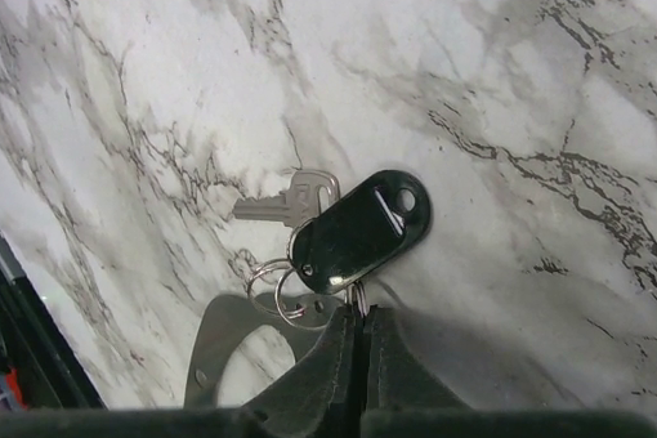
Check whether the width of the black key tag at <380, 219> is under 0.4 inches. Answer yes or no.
No
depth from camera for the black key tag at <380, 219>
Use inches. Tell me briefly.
Close to 5.5 inches.
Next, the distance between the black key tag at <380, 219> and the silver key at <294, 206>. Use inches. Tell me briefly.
Roughly 1.6 inches.
